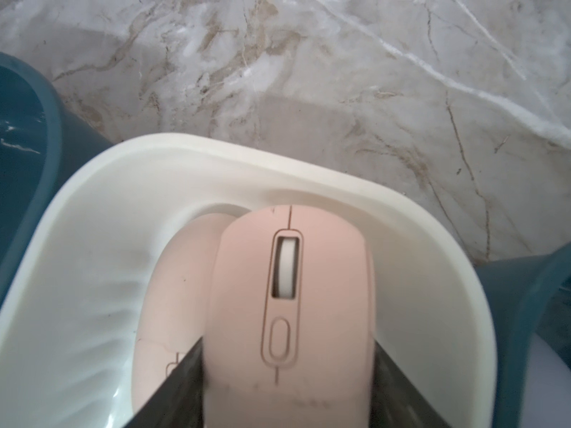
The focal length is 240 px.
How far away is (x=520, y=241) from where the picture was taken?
0.447 ft

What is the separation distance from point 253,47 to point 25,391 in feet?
0.68

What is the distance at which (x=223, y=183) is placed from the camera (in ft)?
0.38

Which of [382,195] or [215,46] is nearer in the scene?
[382,195]

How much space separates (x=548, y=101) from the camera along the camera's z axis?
14.9 centimetres

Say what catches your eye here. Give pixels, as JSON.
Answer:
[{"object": "pink mouse", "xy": [291, 296]}]

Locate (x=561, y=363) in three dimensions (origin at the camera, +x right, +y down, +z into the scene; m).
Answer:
(0.122, 0.062, 0.105)

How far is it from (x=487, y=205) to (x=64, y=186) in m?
0.21

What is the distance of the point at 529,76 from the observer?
152 millimetres

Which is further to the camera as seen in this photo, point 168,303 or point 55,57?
point 55,57

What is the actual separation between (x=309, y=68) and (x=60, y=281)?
173 mm

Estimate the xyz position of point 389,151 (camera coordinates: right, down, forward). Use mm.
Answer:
(66, -37, 151)

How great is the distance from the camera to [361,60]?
163mm

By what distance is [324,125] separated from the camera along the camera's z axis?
15.7 centimetres

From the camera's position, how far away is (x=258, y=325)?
0.233ft

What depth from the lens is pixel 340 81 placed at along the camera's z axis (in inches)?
6.35

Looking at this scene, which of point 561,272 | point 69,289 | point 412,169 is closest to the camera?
point 561,272

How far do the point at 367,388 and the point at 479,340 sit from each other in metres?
0.04
